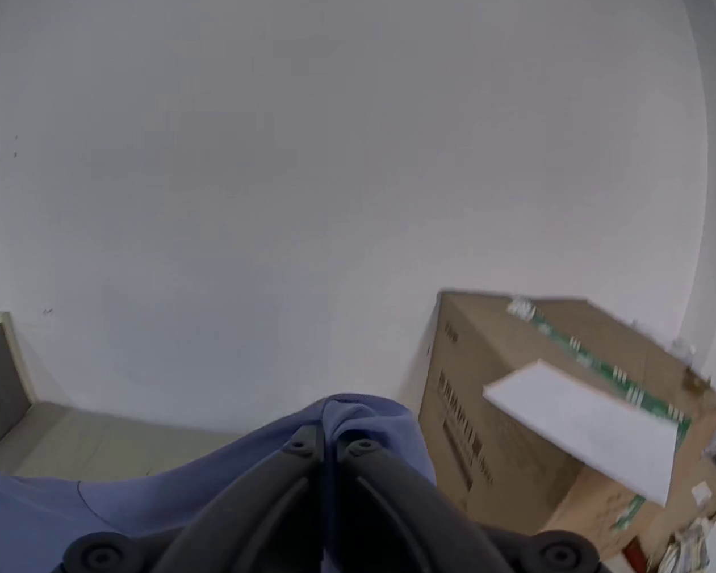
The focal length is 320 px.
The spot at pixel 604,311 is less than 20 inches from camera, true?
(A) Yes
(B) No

(B)

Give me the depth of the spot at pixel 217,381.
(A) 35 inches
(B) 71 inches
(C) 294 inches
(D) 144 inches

(A)

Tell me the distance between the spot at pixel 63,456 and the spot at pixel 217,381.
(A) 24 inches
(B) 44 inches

(A)

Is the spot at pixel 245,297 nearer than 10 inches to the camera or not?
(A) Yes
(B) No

(B)

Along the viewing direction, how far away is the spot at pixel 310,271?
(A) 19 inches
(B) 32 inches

(B)

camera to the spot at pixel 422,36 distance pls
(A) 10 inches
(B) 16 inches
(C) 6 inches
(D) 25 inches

(D)

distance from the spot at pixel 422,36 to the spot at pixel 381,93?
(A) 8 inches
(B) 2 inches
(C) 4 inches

(A)

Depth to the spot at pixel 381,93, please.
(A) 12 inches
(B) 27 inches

(B)

